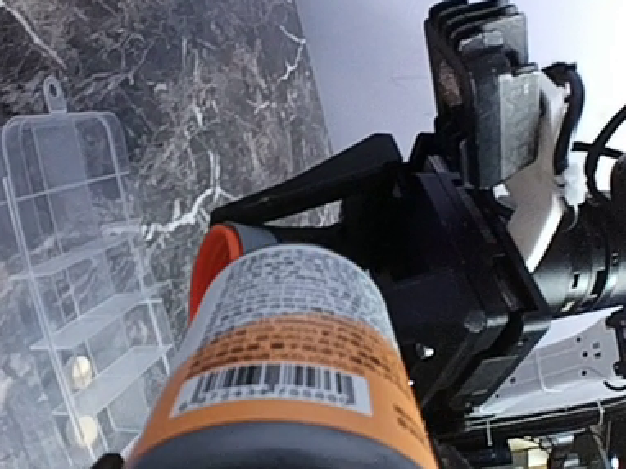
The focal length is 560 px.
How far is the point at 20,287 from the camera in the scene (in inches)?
6.77

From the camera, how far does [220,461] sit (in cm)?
6.6

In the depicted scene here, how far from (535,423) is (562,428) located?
2.09 inches

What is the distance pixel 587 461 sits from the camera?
980 millimetres

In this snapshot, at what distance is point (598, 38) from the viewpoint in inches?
26.78

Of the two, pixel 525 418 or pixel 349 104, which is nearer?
pixel 349 104

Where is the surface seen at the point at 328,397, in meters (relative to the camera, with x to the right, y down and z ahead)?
(0.002, 0.022, 0.075)

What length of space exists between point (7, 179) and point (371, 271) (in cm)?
15.4

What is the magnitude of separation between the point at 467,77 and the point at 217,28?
11.57 inches

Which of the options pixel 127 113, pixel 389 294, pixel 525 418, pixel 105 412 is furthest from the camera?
pixel 525 418

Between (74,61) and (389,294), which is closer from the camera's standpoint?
(389,294)

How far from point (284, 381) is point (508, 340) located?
0.122 m

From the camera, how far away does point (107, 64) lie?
24.2cm

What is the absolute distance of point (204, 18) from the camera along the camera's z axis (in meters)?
0.369

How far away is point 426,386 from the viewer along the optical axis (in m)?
0.193

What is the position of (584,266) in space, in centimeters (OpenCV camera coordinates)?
(11.0, 1.5, 21.2)

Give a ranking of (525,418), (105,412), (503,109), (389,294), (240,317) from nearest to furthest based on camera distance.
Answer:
(240,317) → (503,109) → (389,294) → (105,412) → (525,418)

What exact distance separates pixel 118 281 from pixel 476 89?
6.56 inches

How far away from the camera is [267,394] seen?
0.246ft

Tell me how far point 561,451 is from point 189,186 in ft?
3.081

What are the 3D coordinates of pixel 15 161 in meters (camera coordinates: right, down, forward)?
(-0.099, -0.023, 0.168)

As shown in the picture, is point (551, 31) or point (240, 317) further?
point (551, 31)

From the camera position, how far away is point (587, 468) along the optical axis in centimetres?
98.5
